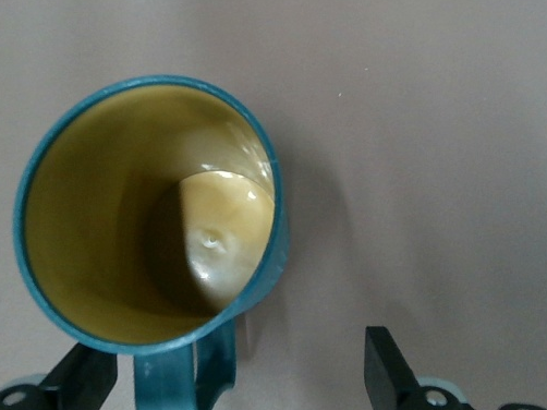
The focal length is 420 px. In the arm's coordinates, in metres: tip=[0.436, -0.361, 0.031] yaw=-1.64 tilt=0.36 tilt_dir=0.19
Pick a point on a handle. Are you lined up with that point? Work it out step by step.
Handle: pixel (177, 395)
Where the gripper would land: (255, 324)
Gap right in the picture ~ -0.016 m
Gap up in the picture ~ -0.015 m
Picture right, in the arm's axes = (cos(yaw), sin(yaw)) = (cos(-1.64), sin(-1.64)) = (-0.069, -0.998)
Picture up, in the arm's axes = (-sin(yaw), cos(yaw)) = (0.998, -0.069)
Move = gap right * picture right + gap up * picture up = -0.016 * (-0.069, -0.998) + (-0.015) * (0.998, -0.069) = (-0.014, 0.017) m
Target = tip + move = (0.436, -0.361) + (-0.014, 0.017) = (0.422, -0.344) m
Length of the move = sqrt((-0.014)**2 + 0.017**2) = 0.022 m
Lined up (within 0.02 m)? 0.022 >= 0.02, so no
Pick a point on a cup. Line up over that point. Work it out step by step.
Cup: pixel (150, 224)
Where the gripper would land: (255, 324)
Gap right in the picture ~ -0.048 m
Gap up in the picture ~ 0.047 m
Picture right, in the arm's axes = (cos(yaw), sin(yaw)) = (cos(-1.64), sin(-1.64)) = (-0.069, -0.998)
Picture up, in the arm's axes = (-sin(yaw), cos(yaw)) = (0.998, -0.069)
Move = gap right * picture right + gap up * picture up = -0.048 * (-0.069, -0.998) + 0.047 * (0.998, -0.069) = (0.050, 0.045) m
Target = tip + move = (0.436, -0.361) + (0.050, 0.045) = (0.486, -0.316) m
Length of the move = sqrt(0.050**2 + 0.045**2) = 0.067 m
Lined up already (within 0.02 m)? 0.067 >= 0.02, so no
